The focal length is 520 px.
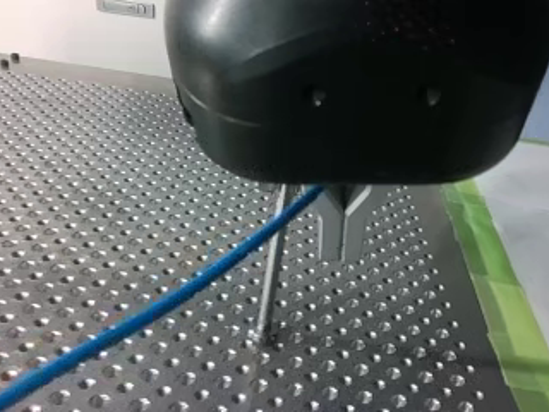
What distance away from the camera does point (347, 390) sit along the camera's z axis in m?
0.293

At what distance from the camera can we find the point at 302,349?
0.317 metres

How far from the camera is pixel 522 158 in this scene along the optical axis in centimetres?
65.1

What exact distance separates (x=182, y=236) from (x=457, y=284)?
0.706ft

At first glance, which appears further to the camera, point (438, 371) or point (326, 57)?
point (438, 371)

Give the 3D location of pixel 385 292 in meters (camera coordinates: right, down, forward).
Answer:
(0.081, 0.063, 0.375)

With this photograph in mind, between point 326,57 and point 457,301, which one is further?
point 457,301

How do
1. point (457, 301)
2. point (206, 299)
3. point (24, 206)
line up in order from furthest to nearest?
point (24, 206) → point (457, 301) → point (206, 299)

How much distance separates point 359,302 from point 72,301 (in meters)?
0.187

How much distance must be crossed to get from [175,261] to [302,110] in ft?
1.016

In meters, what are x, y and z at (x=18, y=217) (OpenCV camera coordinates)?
(-0.190, 0.009, 0.401)

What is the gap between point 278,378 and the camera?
29.5 centimetres

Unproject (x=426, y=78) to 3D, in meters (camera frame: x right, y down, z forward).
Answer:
(0.022, -0.019, 0.076)

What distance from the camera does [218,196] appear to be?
1.521 ft

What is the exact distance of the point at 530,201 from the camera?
545mm

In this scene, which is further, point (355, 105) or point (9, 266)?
point (9, 266)

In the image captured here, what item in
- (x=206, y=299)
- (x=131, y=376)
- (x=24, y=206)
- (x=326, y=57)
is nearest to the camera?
(x=326, y=57)

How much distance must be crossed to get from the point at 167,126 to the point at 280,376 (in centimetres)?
35.8

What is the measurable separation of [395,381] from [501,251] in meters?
0.200

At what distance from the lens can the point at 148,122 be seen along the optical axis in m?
0.581

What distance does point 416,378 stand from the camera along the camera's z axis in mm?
307

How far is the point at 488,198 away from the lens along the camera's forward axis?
53.7cm

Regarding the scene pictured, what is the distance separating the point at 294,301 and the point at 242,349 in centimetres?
5.7
